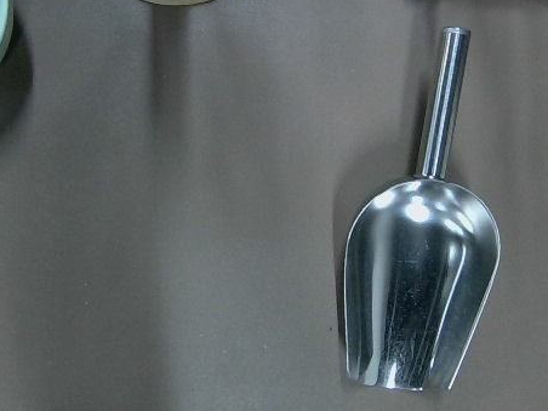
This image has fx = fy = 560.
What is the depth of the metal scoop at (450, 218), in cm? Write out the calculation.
Actual span ≈ 7.8 cm
Endpoints: (379, 195), (497, 234)
Span in the image = √((497 - 379)² + (234 - 195)²) = 124 px
Distance = focal length · actual span / span in the image = 560 · 7.8 / 124 = 35.2 cm
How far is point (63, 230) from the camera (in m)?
0.37
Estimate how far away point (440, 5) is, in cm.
40.0
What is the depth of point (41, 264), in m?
0.36
